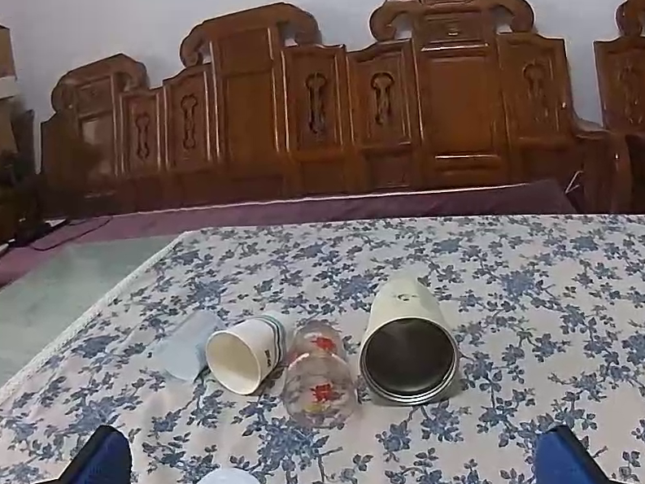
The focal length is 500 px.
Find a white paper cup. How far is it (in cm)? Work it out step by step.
Pixel: (243, 352)
Opposite edges: (238, 323), (262, 382)
Apparent span = sqrt((262 - 238)^2 + (382 - 323)^2) = 64 px
True span: about 6.7 cm
Depth = focal length * true span / apparent span = 500 * 6.7 / 64 = 52.3 cm
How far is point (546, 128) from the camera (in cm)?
138.6
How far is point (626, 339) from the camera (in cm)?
51.0
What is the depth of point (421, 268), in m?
0.758
